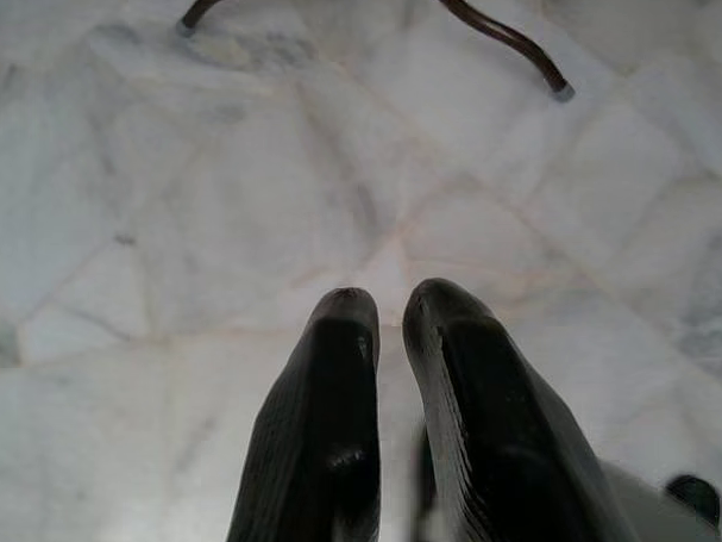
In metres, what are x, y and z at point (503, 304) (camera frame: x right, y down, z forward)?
(0.200, 0.047, 0.680)

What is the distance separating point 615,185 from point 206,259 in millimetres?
637

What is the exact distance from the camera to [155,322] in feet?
2.273

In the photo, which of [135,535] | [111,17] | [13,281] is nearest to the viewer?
[135,535]

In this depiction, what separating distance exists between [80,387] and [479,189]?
25.37 inches

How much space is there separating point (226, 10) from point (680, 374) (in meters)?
0.910

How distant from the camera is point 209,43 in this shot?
0.825m

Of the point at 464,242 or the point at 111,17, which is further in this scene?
the point at 111,17

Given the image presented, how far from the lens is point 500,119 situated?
777mm

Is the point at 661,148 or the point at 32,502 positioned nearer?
the point at 32,502

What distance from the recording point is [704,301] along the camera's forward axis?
0.682 m

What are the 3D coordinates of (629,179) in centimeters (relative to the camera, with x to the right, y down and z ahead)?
(42.3, -14.4, 76.0)

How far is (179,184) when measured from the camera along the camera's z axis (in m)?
0.766

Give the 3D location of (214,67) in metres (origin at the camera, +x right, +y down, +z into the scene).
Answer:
(-0.248, -0.345, 0.816)

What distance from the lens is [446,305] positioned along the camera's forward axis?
0.082 metres

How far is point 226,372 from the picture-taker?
0.668 m

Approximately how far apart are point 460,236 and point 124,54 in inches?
25.75

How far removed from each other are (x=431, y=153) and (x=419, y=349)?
705mm

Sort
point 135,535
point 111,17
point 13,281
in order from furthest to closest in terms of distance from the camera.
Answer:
point 111,17 > point 13,281 > point 135,535

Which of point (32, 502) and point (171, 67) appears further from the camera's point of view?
point (171, 67)

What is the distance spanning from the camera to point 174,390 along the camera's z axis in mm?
666

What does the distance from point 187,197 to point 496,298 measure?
19.42 inches

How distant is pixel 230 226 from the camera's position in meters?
0.730
